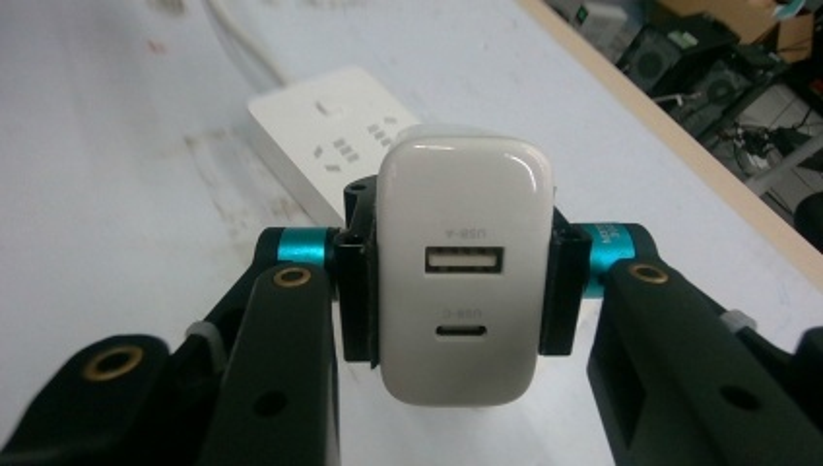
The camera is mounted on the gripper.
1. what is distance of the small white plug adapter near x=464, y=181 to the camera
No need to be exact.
0.08 m
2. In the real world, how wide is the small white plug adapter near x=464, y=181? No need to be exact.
0.03 m
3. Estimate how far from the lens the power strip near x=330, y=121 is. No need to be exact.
0.25 m
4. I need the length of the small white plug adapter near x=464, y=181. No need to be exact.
0.06 m
